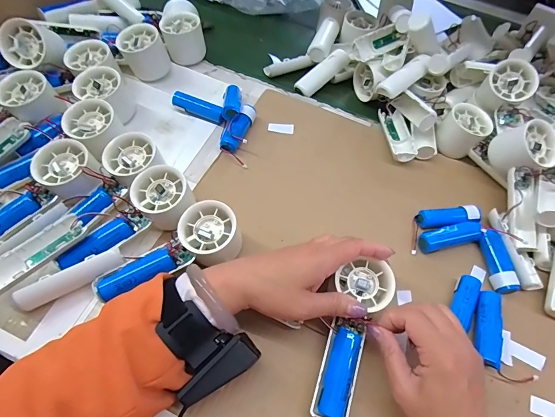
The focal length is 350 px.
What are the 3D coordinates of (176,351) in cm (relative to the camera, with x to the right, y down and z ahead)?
(-8.0, 11.4, 28.1)

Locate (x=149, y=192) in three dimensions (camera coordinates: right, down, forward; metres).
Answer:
(-0.136, -0.018, 0.377)

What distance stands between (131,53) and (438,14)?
56.6cm

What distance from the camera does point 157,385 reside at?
27.8 centimetres

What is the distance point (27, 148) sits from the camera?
0.420m

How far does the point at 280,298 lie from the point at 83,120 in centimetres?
32.4

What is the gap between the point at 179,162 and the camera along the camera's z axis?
455 mm

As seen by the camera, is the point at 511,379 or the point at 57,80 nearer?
the point at 511,379

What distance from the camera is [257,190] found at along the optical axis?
437 mm

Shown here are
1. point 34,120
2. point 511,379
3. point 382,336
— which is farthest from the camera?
point 34,120

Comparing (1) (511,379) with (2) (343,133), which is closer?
(1) (511,379)

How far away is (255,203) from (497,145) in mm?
311

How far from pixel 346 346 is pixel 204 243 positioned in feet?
0.554

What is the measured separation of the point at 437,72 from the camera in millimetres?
468

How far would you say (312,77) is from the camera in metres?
0.531

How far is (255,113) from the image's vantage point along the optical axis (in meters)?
0.487

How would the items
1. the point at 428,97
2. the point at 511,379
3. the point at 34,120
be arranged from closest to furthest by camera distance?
the point at 511,379
the point at 34,120
the point at 428,97

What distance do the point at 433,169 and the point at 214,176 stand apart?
0.947 ft

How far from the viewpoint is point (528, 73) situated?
0.430 m

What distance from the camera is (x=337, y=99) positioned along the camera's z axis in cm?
54.0

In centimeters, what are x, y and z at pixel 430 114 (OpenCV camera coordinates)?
(20.0, -12.3, 44.6)

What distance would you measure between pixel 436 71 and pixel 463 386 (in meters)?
0.393
